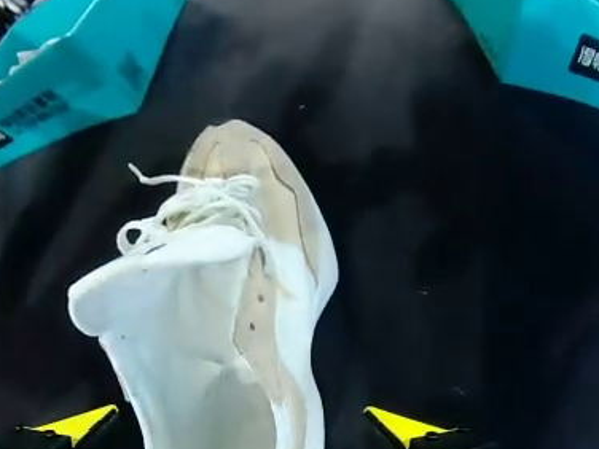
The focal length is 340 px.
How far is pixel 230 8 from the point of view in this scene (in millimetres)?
424

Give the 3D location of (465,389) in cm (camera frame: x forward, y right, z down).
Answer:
(19.4, 12.2, 10.6)

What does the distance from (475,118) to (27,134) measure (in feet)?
1.845

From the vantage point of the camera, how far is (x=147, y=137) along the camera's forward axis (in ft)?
1.124

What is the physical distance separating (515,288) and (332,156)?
182 mm

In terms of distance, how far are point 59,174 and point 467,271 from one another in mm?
472

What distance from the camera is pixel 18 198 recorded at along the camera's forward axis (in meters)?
0.374

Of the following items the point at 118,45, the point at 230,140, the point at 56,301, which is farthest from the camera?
the point at 118,45

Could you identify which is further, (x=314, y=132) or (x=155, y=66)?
(x=155, y=66)

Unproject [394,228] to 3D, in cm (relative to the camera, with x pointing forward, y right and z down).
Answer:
(25.0, 7.2, 0.1)

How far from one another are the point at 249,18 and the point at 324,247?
36.0 centimetres

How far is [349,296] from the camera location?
0.773ft

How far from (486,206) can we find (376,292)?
0.119 m

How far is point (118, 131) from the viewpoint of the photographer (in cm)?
36.1

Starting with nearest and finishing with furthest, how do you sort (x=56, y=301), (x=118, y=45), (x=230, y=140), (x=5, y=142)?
(x=230, y=140) < (x=56, y=301) < (x=118, y=45) < (x=5, y=142)

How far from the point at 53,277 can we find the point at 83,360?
0.111 metres

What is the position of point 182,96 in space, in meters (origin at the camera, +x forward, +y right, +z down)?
(0.357, -0.128, -0.156)

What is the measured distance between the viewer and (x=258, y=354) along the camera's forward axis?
0.133m

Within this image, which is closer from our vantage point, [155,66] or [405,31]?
[405,31]

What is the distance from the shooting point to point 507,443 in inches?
6.71

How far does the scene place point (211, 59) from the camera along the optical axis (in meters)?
0.375

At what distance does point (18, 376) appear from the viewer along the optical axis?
0.259 m

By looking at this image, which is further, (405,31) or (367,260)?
(405,31)
